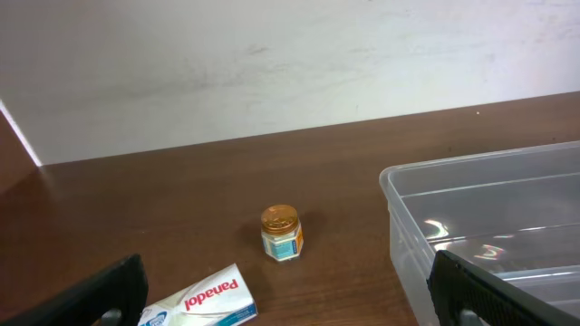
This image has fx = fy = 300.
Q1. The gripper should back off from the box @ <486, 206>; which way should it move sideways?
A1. Left.

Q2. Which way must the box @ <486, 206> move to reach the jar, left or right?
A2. Left.

